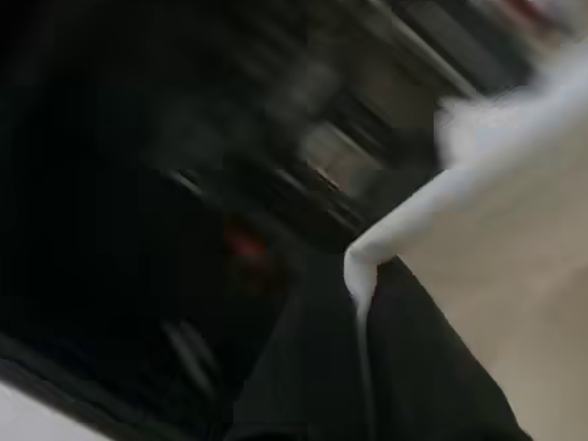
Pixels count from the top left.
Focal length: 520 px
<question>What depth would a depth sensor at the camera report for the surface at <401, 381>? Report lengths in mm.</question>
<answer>Looks like 62 millimetres.</answer>
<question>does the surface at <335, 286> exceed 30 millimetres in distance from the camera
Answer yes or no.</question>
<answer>yes</answer>
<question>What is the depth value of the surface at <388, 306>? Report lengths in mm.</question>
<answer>About 72 millimetres from the camera.</answer>
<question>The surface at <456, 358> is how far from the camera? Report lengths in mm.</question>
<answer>Roughly 64 millimetres from the viewpoint.</answer>
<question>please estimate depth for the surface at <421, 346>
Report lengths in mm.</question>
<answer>I'd say 65 millimetres.</answer>
